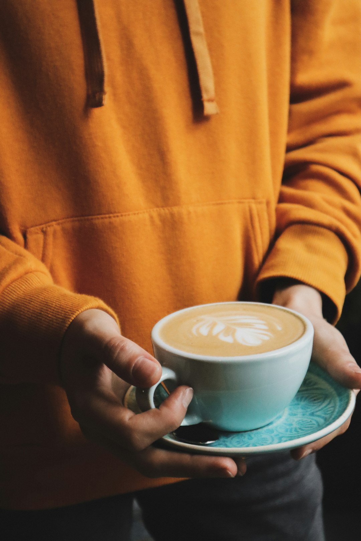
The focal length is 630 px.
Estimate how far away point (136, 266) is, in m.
0.54
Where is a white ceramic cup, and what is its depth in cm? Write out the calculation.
Location: (233, 381)
Opposite edges: (136, 390), (305, 374)
Size in the image = sqrt((305 - 136)^2 + (390 - 374)^2) = 170 px
True size: about 11.1 cm
Distance from the camera = focal length * true size / size in the image = 630 * 11.1 / 170 = 41.1 cm
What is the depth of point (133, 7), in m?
0.52
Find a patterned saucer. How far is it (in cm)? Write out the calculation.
Location: (286, 427)
Opposite edges: (166, 445), (355, 401)
Size in the image = sqrt((355 - 166)^2 + (445 - 401)^2) = 194 px
True size: about 13.1 cm
Distance from the camera = focal length * true size / size in the image = 630 * 13.1 / 194 = 42.5 cm
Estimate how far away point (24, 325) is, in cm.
46.6
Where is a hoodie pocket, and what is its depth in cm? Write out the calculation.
Location: (156, 258)
Opposite edges: (34, 254), (265, 250)
Size in the image = sqrt((265 - 34)^2 + (254 - 250)^2) = 231 px
True size: about 20.0 cm
Distance from the camera = focal length * true size / size in the image = 630 * 20.0 / 231 = 54.5 cm
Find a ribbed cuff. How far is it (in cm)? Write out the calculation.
Location: (309, 261)
Opposite edges: (276, 241), (344, 282)
Size in the image = sqrt((344 - 276)^2 + (282 - 241)^2) = 79 px
True size: about 7.2 cm
Distance from the camera = focal length * true size / size in the image = 630 * 7.2 / 79 = 57.4 cm
